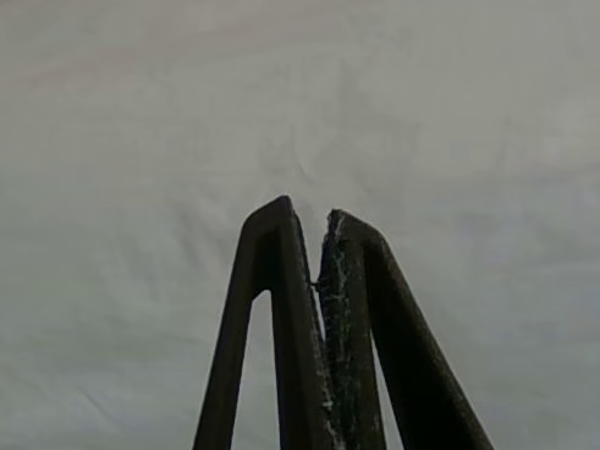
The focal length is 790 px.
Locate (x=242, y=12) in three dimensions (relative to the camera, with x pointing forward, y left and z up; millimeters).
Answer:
(438, 32, 115)

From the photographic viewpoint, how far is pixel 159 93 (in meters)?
0.393

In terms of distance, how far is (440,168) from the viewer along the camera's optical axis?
375mm

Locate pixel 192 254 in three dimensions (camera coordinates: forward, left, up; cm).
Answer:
(34.6, 4.8, -1.3)

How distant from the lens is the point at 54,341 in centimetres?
34.1

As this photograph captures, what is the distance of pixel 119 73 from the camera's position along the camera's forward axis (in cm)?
40.1

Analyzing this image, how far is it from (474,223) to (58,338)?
19.3 cm

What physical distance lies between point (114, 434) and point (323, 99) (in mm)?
188

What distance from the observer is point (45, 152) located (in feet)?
1.204

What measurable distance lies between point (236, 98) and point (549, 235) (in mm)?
161

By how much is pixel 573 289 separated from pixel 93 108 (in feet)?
0.778

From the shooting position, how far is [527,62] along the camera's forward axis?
16.17 inches

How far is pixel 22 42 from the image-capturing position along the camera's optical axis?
420 millimetres

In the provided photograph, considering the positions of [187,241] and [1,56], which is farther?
[1,56]

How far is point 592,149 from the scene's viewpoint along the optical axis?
1.245ft

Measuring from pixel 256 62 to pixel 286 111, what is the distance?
1.48 inches

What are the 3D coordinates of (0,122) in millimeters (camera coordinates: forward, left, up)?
(378, 145, 49)

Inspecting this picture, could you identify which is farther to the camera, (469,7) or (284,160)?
(469,7)

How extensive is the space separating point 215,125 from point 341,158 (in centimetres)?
6.2

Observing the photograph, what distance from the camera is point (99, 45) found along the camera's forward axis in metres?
0.418
